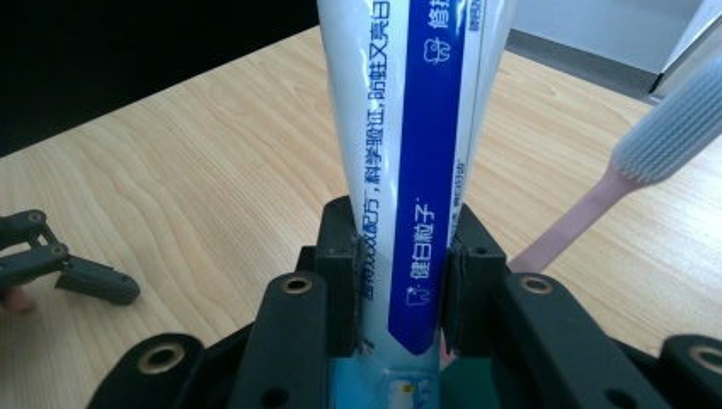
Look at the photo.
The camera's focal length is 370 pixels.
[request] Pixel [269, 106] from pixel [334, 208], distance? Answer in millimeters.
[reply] 290 mm
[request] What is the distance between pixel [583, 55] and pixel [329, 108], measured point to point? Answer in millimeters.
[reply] 1405 mm
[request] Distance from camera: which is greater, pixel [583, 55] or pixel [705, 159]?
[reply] pixel [583, 55]
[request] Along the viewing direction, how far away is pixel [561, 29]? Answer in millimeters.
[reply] 1374 mm
